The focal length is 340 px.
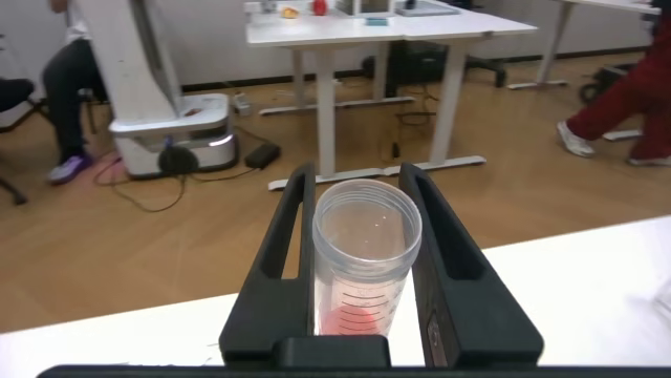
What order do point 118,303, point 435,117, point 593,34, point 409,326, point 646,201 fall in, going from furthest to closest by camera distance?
point 593,34 → point 435,117 → point 646,201 → point 118,303 → point 409,326

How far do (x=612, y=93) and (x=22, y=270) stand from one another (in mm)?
2816

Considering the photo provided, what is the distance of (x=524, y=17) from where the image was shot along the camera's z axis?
3236 mm

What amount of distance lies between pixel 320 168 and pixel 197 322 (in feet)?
4.587

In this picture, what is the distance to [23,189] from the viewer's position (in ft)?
5.677

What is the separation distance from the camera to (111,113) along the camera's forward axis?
8.193 feet

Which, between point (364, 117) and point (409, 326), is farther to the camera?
point (364, 117)

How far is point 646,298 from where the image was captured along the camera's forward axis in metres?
0.327

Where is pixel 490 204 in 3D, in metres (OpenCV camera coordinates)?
(0.750, 0.075, 1.581)

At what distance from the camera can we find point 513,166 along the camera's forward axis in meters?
1.847

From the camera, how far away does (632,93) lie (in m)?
1.661

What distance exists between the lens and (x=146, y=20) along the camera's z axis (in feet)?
4.843

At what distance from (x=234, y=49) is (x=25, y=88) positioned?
4.962ft

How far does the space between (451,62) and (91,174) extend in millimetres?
1933

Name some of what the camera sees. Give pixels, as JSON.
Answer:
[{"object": "open-topped tube", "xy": [366, 252]}]

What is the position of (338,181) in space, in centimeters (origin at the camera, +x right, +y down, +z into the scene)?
(4.2, -3.6, 173.4)

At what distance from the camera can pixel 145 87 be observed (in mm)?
1589
